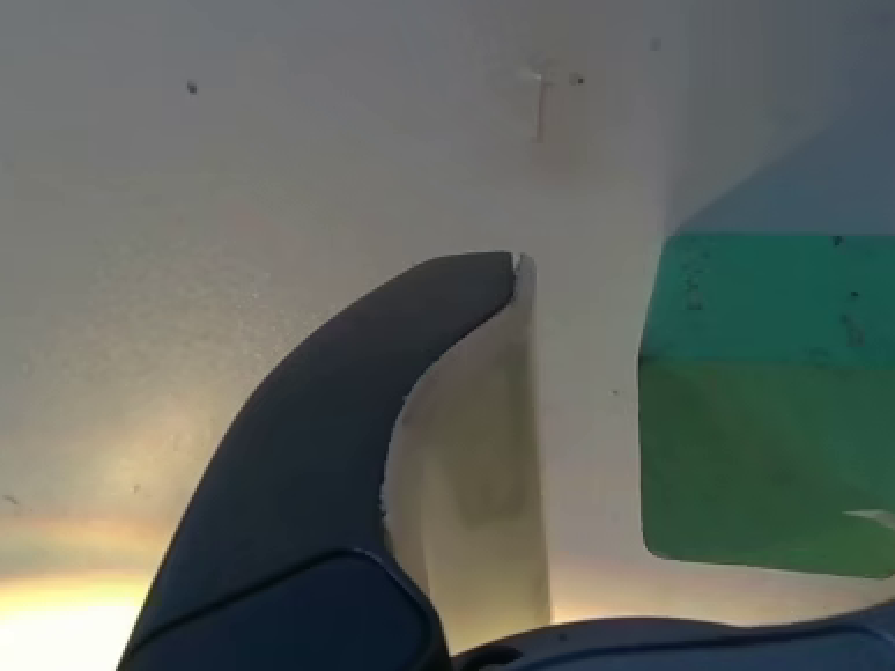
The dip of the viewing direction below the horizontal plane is 53°.
